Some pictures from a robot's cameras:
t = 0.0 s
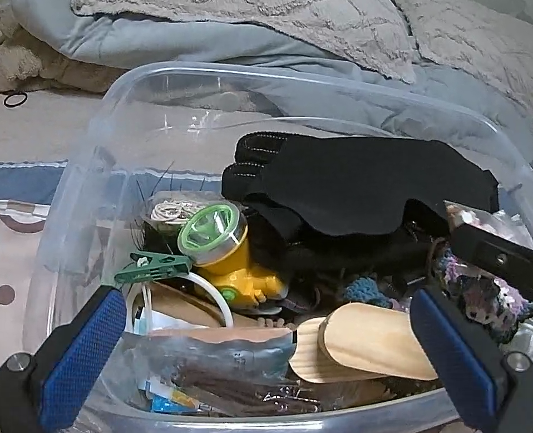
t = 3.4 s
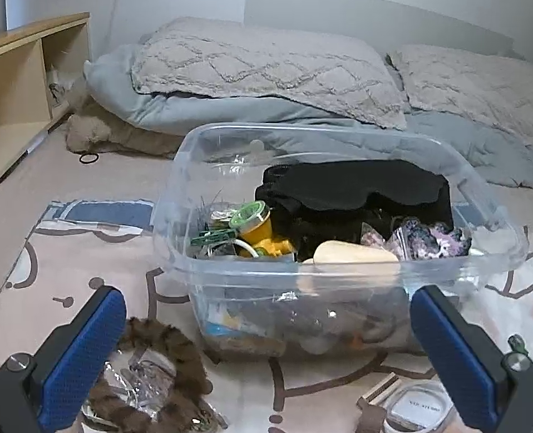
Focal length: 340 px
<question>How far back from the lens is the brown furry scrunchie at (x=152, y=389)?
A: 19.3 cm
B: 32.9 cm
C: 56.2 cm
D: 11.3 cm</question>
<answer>B</answer>
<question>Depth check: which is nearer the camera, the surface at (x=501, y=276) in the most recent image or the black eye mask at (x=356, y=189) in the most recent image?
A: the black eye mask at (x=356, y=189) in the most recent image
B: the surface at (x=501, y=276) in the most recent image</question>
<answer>A</answer>
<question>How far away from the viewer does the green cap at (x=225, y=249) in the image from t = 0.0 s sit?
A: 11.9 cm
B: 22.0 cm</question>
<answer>B</answer>
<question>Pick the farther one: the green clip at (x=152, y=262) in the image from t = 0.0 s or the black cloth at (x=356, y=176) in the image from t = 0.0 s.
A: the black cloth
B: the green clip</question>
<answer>A</answer>
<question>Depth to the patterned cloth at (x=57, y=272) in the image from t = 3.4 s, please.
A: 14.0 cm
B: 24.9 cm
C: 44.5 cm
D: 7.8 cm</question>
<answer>C</answer>
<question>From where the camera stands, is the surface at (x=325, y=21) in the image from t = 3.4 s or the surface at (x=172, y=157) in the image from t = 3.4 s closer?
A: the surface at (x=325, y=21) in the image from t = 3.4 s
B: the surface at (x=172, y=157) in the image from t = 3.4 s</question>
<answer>B</answer>
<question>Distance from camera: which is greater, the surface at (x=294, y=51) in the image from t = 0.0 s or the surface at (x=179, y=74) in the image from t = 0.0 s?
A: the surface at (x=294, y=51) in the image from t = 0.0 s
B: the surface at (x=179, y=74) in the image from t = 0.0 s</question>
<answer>A</answer>
